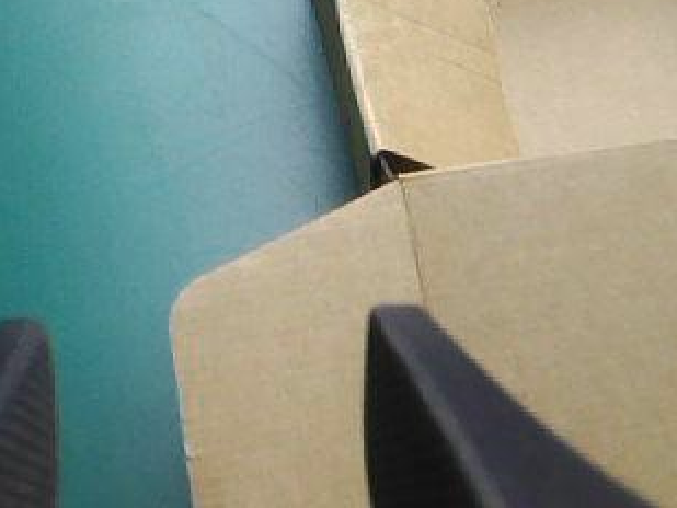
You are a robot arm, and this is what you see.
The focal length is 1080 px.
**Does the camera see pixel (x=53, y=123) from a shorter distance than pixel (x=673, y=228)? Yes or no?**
No.

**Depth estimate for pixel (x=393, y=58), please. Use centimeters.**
Approximately 44.5 cm.

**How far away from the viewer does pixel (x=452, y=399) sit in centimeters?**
Approximately 9.8 cm.

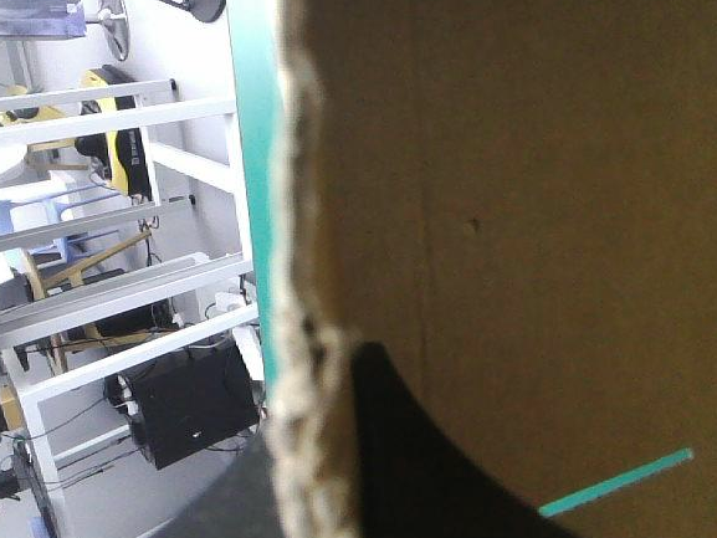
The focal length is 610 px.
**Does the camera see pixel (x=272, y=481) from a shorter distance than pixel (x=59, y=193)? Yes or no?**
Yes.

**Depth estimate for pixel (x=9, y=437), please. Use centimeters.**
Approximately 212.4 cm.

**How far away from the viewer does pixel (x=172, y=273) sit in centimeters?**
Approximately 245.6 cm.

